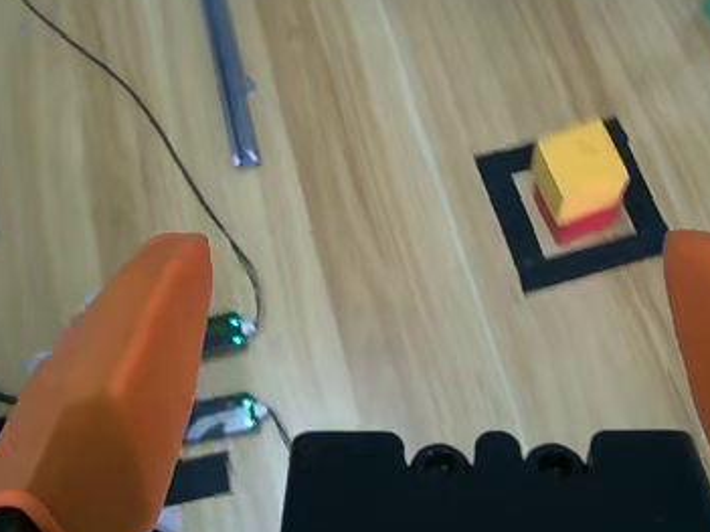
### Test: the yellow cube width greater than 0.03 m? Write 1 for yes and 0 for no.
1

### What distance separates the yellow cube from the camera? Report lengths in metres.
0.445 m

